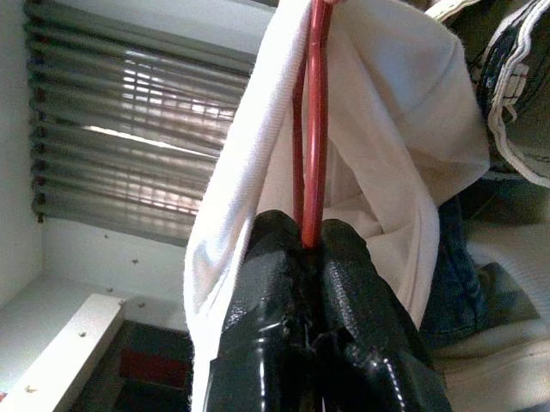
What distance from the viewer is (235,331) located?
62 mm

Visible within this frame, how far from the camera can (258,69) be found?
0.263 feet

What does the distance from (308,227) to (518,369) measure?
0.424ft

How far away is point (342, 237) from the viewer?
8.0 centimetres

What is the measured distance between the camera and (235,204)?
78 millimetres

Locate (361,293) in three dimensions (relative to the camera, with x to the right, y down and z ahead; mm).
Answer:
(16, 17, 64)

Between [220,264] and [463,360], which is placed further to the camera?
[463,360]

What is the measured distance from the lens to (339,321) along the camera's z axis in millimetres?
61

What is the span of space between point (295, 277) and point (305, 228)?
16 mm

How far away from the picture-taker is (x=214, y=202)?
8.0cm

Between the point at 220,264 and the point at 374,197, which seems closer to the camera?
the point at 220,264

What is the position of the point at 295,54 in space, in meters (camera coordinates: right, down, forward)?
(0.004, -0.034, 0.079)

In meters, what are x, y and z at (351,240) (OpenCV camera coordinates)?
(0.017, 0.009, 0.079)

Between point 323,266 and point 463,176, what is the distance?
113mm

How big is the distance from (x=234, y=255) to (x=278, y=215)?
0.70 inches

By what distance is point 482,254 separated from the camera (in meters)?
0.150

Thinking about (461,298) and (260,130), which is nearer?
(260,130)

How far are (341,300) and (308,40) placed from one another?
0.060 m

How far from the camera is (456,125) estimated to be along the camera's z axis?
148 millimetres

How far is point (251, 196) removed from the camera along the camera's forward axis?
0.079 metres

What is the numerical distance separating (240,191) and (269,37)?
3.7 cm
